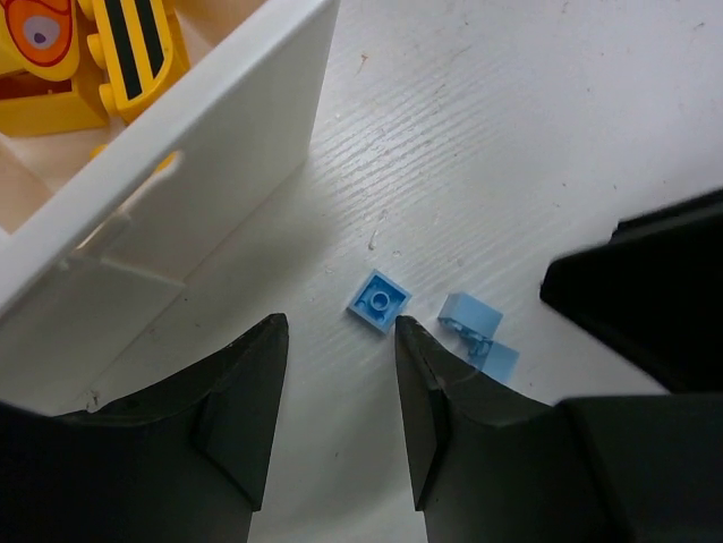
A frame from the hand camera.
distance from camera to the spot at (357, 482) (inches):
6.0
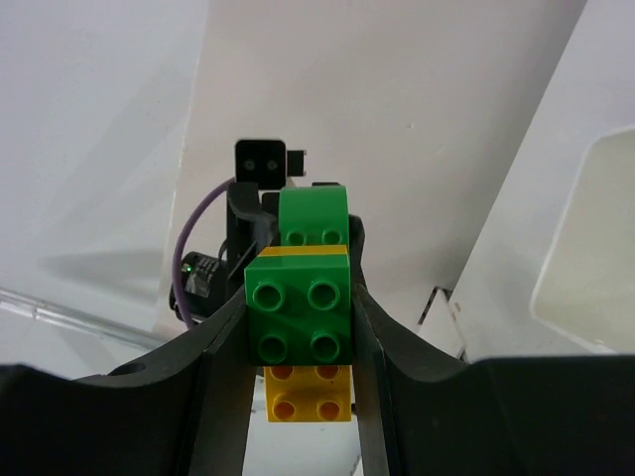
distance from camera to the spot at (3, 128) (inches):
30.4
